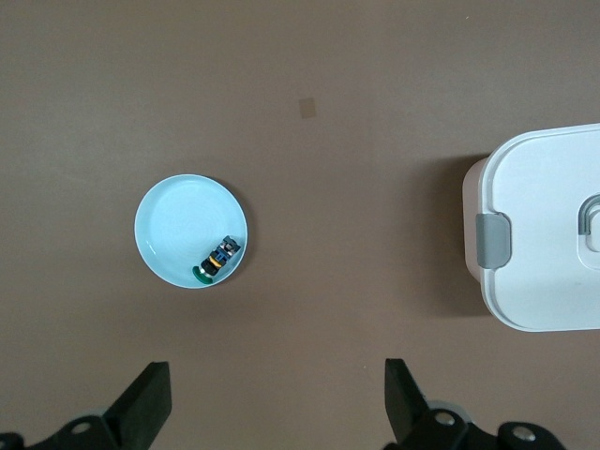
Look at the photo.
### For a 7.9 centimetres opening, is the light blue plate narrow enough?
no

### Guess how far the light blue plate is from the lens. Answer in centimeters. Number only.
59.4

